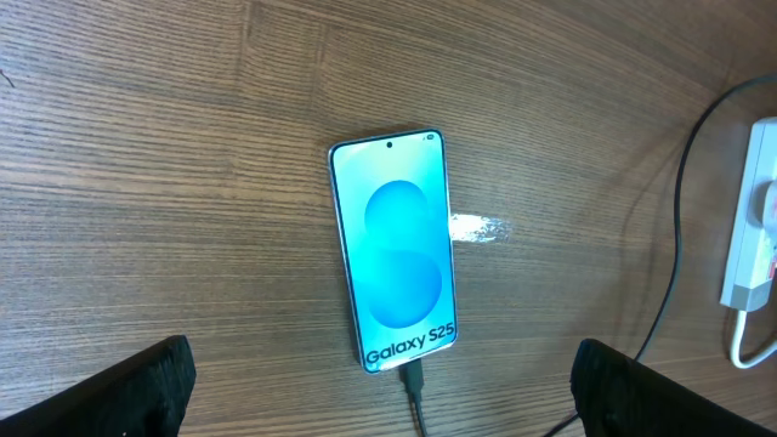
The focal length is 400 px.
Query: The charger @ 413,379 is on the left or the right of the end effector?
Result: right
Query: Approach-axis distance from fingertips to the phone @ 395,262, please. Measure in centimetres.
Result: about 12.9 centimetres
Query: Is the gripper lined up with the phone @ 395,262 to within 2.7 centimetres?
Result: no
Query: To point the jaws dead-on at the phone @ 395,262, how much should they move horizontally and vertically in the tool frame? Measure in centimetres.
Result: 0.4 centimetres right; 5.5 centimetres down
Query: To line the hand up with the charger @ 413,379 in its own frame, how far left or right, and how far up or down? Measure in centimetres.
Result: 1.7 centimetres right; 14.4 centimetres down
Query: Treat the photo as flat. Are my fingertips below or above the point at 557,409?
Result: above
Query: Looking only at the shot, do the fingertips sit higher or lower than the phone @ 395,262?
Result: lower
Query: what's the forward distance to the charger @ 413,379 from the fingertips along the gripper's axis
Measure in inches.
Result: about 4.8 inches
